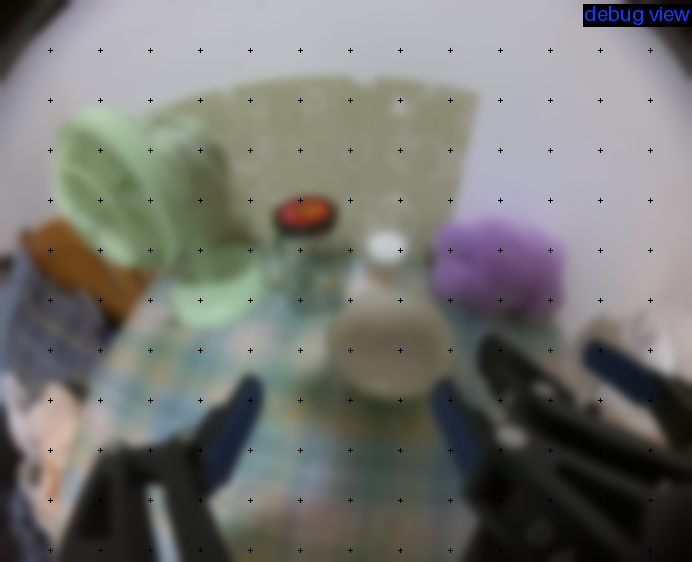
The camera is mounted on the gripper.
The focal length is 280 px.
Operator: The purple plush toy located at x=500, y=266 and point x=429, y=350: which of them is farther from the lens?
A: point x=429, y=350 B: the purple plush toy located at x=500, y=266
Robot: B
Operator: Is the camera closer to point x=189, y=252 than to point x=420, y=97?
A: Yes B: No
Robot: B
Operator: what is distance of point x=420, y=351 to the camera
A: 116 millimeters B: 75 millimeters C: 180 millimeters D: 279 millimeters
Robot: D
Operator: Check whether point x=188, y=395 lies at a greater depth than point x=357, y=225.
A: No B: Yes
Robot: A
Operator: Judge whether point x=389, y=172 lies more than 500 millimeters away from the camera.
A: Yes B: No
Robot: B
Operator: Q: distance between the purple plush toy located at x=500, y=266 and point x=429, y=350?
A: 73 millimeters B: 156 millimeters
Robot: B
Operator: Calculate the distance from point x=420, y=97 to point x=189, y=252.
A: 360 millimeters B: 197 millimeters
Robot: A
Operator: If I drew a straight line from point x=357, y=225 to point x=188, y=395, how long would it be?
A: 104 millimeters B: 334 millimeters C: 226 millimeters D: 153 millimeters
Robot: B
